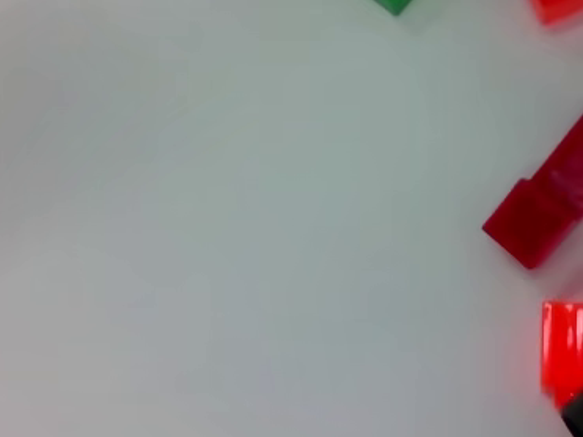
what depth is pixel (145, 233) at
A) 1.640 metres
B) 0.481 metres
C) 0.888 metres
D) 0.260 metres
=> D) 0.260 metres
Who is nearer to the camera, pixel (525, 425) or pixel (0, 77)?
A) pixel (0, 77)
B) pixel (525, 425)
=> B) pixel (525, 425)
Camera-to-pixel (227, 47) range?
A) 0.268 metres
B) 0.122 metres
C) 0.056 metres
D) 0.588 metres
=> A) 0.268 metres
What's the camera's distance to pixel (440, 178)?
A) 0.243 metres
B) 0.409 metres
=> A) 0.243 metres
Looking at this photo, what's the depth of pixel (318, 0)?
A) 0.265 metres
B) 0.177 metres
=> A) 0.265 metres
